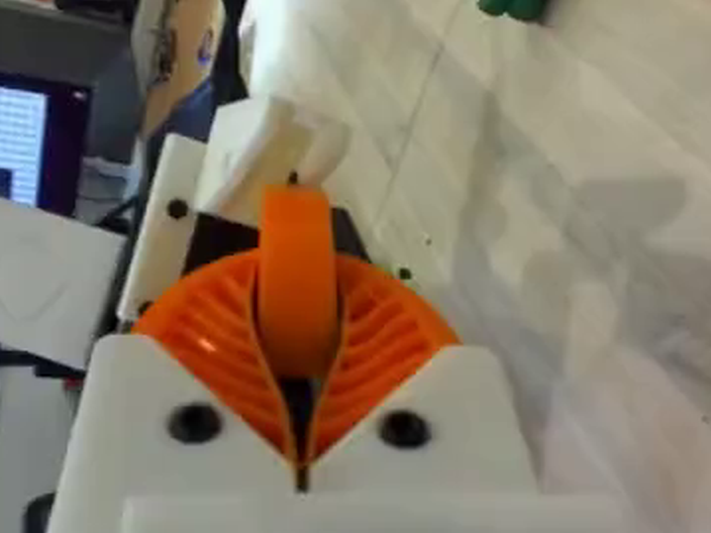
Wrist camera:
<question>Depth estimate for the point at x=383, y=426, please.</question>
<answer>14.5 centimetres, roughly.</answer>
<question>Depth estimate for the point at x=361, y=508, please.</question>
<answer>11.5 centimetres, roughly.</answer>
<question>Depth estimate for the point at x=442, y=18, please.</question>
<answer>45.7 centimetres, roughly.</answer>
